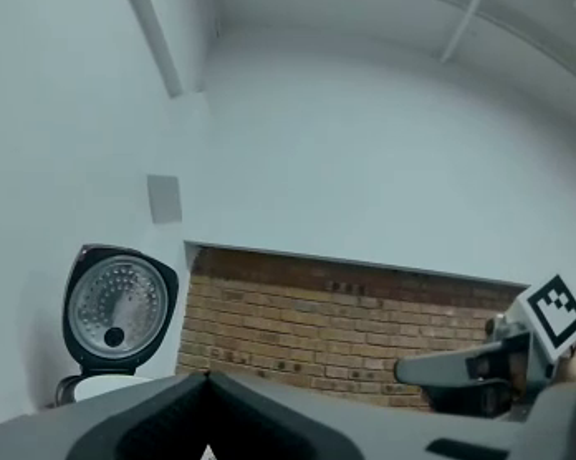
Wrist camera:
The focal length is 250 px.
How much farther away does point (356, 78) sit than point (27, 148) in mm? Digits only.

1163

Looking at this photo, what's the depth of point (302, 151) in mm? Digits only.

1274

Estimate, in the real 3D scene, the distance from point (302, 151) to point (356, 78). I need it in mm. Digits only.

691

Quick one: depth of point (254, 394) in mm? Digits only.

80

In this picture, how far from the camera is point (149, 232) in mm? Digits only.

988

